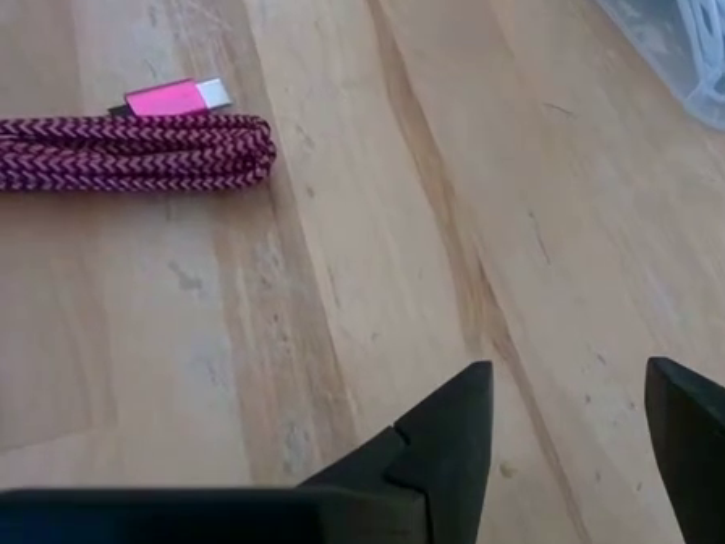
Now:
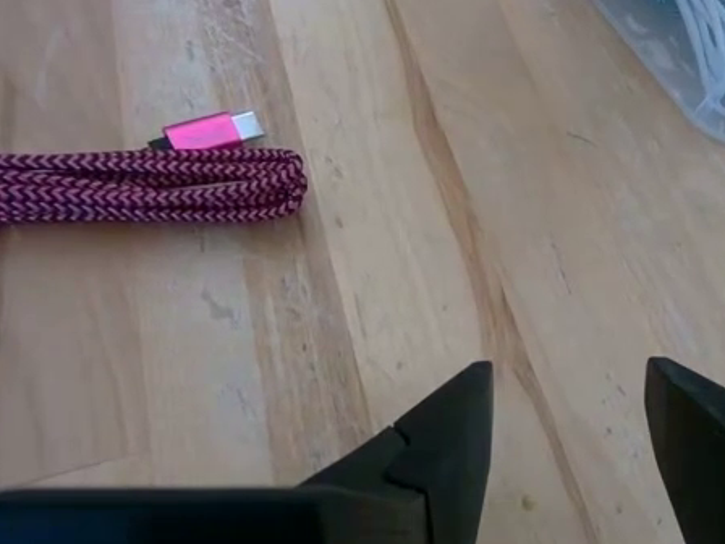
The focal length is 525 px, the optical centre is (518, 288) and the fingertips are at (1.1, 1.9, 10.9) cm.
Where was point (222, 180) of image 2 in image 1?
[187, 148]
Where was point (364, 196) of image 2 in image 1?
[336, 165]
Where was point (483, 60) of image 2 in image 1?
[460, 31]
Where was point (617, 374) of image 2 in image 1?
[597, 343]
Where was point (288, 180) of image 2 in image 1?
[255, 147]
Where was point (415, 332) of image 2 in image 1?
[389, 302]
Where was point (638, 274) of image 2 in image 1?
[619, 245]
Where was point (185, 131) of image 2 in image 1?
[147, 98]
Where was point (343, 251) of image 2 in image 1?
[315, 221]
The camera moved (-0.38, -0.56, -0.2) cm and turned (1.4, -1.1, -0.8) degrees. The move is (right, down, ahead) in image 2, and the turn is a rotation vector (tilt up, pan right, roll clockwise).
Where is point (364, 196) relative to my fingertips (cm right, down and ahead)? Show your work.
Match in image 1: (336, 165)
Lens distortion: small
Corrected for the turn = (336, 165) rotated by (-1.4, 1.1, 0.8) degrees = (350, 177)
Shift in y = 177 − 196 = -19 px
Pixels from centre = 177 − 288 = -111 px
Depth = (focal length × move down − pixels from centre × move ahead) ÷ shift = (525 × (-0.56) − (-111) × (-0.2)) ÷ (-19) = (-294 − 22.2) ÷ (-19) = -316.2 ÷ (-19) = 16.6 cm
Right of the camera = (x − centre x) × depth ÷ focal length = (364 − 518) × 16.6 ÷ 525 = -4.9 cm
Down from the camera = (y − centre y) × depth ÷ focal length = (196 − 288) × 16.6 ÷ 525 = -2.9 cm
From the fingertips = (right, down, depth) − fingertips = (-4.9, -2.9, 16.6) − (1.1, 1.9, 10.9) = (-6.0, -4.8, 5.7) cm
Between the fingers? no
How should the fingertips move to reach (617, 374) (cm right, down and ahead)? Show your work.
Match in image 1: (597, 343)
Lens distortion: small
Corrected for the turn = (597, 343) rotated by (-1.4, 1.1, 0.8) degrees = (607, 357)
Shift in y = 357 − 374 = -17 px
Pixels from centre = 357 − 288 = 69 px
Depth = (focal length × move down − pixels from centre × move ahead) ÷ shift = (525 × (-0.56) − 69 × (-0.2)) ÷ (-17) = (-294 − (-13.8)) ÷ (-17) = -280.2 ÷ (-17) = 16.5 cm
Right of the camera = (x − centre x) × depth ÷ focal length = (617 − 518) × 16.5 ÷ 525 = 3.1 cm
Down from the camera = (y − centre y) × depth ÷ focal length = (374 − 288) × 16.5 ÷ 525 = 2.7 cm
From the fingertips = (right, down, depth) − fingertips = (3.1, 2.7, 16.5) − (1.1, 1.9, 10.9) = (2.0, 0.8, 5.6) cm
Between the fingers? no
